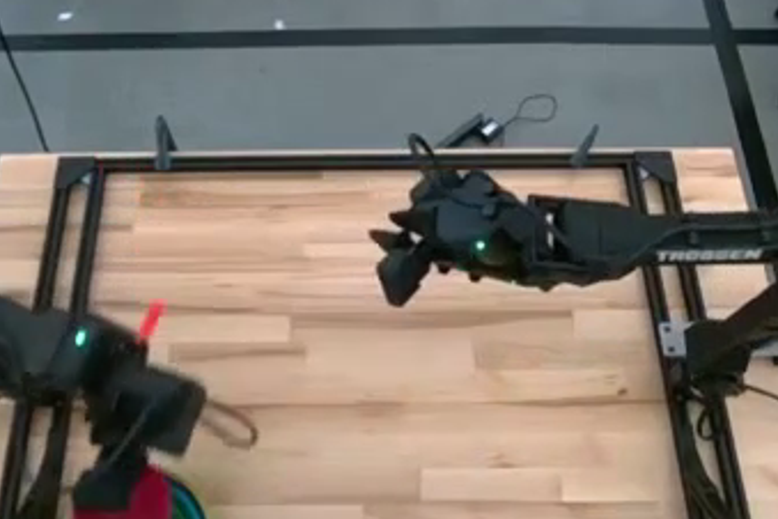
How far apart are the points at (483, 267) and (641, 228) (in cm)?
15.5
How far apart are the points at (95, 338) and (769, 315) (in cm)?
70.1
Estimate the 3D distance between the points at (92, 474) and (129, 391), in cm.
11.9
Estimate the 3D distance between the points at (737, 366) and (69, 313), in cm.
76.6
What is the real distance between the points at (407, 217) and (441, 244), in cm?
9.5
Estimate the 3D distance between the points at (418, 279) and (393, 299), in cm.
3.5
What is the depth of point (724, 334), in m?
0.883
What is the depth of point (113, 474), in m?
0.780
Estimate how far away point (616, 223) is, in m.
0.679
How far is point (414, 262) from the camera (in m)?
0.757
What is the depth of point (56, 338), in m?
0.687
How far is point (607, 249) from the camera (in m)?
0.669
